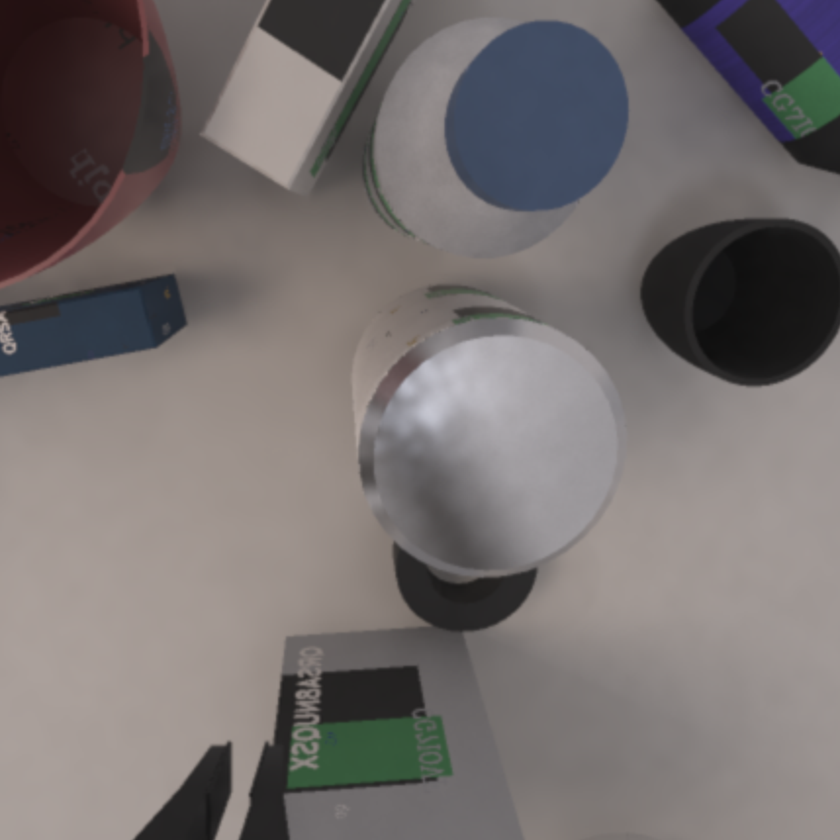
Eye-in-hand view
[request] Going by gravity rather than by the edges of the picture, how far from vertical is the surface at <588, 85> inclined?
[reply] 90°
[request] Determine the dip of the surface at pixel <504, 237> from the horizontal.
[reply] 69°
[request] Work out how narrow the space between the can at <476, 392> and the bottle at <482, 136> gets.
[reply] 16 millimeters
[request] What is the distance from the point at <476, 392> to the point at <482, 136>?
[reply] 81 millimeters
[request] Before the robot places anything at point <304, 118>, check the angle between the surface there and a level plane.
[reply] 0°
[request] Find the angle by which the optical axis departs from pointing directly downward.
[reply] 16°
